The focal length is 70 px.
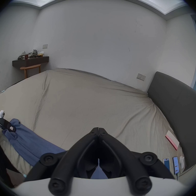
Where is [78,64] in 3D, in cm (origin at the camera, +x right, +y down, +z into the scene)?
(-38.6, -65.5, 128.7)

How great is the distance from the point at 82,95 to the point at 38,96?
0.401 m

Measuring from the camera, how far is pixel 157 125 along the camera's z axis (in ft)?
1.668

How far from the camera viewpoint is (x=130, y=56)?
107.3 cm

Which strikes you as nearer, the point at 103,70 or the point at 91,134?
the point at 91,134

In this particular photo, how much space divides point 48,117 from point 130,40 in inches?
59.81

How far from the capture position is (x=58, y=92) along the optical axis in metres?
0.606

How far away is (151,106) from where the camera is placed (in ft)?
2.680

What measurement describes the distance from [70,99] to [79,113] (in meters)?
0.170

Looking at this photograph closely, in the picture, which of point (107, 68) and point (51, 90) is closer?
point (51, 90)

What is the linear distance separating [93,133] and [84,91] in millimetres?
664

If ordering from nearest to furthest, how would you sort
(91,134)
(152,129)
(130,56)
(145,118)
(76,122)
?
(91,134)
(76,122)
(152,129)
(145,118)
(130,56)

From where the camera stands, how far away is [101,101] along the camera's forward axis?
25.17 inches

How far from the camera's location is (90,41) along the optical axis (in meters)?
1.036

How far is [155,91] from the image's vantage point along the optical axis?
992 millimetres

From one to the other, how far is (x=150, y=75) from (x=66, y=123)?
156.4cm

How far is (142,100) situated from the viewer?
0.886m

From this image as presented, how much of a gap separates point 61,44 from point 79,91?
1245 mm

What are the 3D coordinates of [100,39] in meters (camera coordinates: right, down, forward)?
(0.043, -1.015, 1.003)

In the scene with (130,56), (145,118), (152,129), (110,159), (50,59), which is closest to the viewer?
(110,159)

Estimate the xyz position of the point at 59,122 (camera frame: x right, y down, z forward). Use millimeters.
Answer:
(-221, 140, 360)

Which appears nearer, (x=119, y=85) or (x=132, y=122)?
(x=132, y=122)

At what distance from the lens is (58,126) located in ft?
1.118
